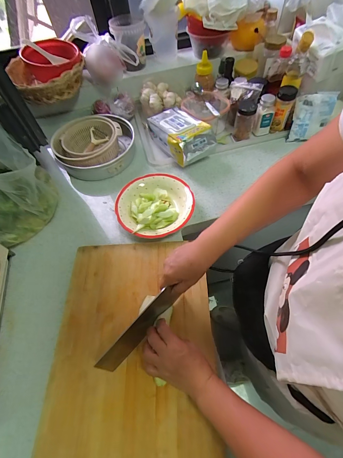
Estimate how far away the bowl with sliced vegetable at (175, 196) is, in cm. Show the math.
Edge pixels: (114, 205), (195, 205)
Actual span ≈ 21.9 cm
Span in pixels = 195 − 114 = 81 px
Focal length ≈ 230 px
Depth = focal length × actual span / span in pixels = 230 × 21.9 / 81 = 62.2 cm
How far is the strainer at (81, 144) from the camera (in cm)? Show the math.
Edge pixels: (50, 141), (118, 141)
Actual span ≈ 21.5 cm
Span in pixels = 118 − 50 = 68 px
Depth = focal length × actual span / span in pixels = 230 × 21.5 / 68 = 72.7 cm
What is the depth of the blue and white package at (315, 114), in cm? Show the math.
Edge pixels: (286, 140), (337, 92)
Actual span ≈ 21.0 cm
Span in pixels = √((337 − 286)² + (140 − 92)²) = 70 px
Depth = focal length × actual span / span in pixels = 230 × 21.0 / 70 = 69.0 cm
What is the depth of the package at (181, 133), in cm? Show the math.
Edge pixels: (170, 108), (196, 161)
Actual span ≈ 18.7 cm
Span in pixels = √((196 − 170)² + (161 − 108)²) = 59 px
Depth = focal length × actual span / span in pixels = 230 × 18.7 / 59 = 72.9 cm
